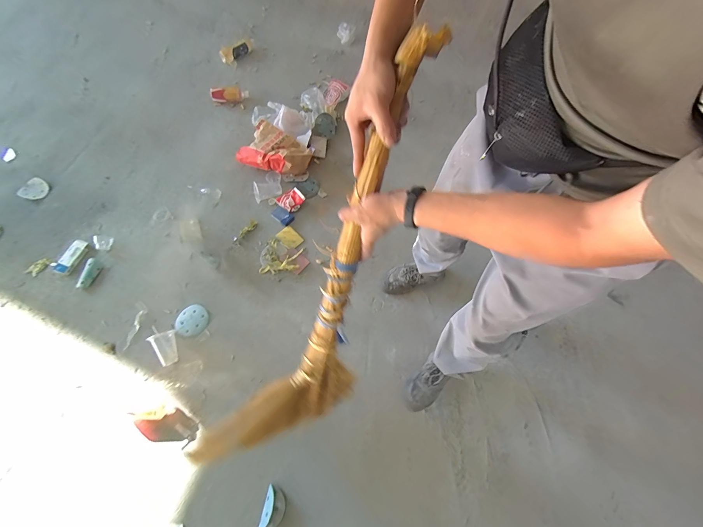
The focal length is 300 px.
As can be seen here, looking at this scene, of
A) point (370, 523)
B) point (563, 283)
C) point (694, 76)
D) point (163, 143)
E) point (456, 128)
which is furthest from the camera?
point (456, 128)

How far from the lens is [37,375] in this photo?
984 millimetres

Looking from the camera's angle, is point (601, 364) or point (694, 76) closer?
point (694, 76)

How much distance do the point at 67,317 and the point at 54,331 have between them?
0.189 feet

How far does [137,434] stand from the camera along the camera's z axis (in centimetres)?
95.9

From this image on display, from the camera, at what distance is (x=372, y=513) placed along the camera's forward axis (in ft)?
2.898

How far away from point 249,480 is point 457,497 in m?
0.643

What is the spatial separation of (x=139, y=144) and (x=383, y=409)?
1.559 metres

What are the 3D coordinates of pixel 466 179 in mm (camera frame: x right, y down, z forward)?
(224, -163, 577)

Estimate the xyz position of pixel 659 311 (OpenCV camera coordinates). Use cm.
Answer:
(111.1, 17.1, 106.9)

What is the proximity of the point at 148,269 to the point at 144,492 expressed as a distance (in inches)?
28.66

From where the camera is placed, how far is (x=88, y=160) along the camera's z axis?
4.244ft

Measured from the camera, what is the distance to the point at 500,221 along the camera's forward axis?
369 millimetres

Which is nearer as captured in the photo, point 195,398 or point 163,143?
point 195,398

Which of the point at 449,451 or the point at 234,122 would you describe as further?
the point at 234,122

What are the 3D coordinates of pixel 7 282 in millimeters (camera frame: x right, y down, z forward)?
(-1252, 68, 1084)

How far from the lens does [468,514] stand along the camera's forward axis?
2.938ft

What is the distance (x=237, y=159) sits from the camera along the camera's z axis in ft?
4.342

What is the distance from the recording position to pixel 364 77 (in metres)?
0.394

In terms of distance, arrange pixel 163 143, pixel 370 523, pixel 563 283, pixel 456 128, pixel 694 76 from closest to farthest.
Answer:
1. pixel 694 76
2. pixel 563 283
3. pixel 370 523
4. pixel 163 143
5. pixel 456 128

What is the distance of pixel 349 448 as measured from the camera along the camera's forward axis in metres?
0.965

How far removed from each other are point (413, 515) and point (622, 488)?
2.175 ft

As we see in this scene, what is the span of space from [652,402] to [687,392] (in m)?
0.118
